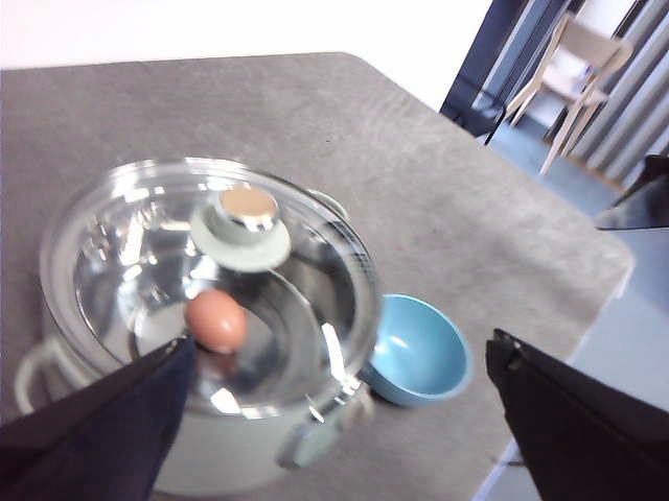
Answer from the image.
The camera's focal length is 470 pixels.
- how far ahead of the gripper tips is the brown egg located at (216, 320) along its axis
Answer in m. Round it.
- 0.22 m
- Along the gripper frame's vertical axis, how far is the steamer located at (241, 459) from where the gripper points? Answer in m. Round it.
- Down: 0.16 m
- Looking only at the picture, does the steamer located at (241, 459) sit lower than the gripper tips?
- Yes
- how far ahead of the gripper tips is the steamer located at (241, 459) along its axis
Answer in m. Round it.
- 0.13 m
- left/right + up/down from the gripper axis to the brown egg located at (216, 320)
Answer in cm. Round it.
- Left: 10 cm, down: 11 cm
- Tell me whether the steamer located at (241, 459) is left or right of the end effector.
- Left
